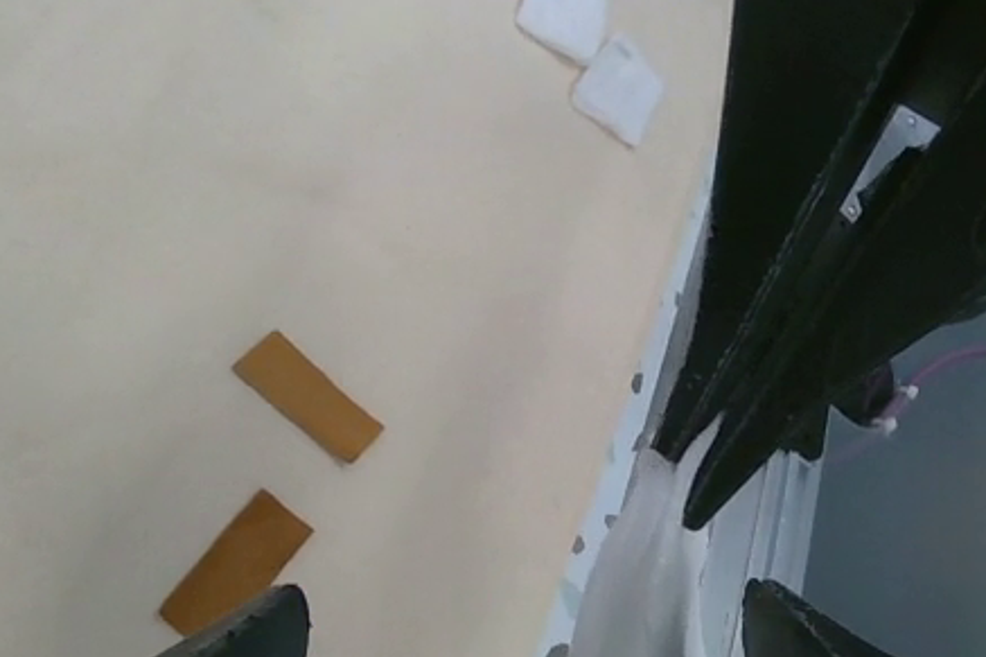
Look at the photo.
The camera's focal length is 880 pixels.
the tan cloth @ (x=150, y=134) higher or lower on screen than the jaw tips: Higher.
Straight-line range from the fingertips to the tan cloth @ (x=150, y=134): 10.6 inches.
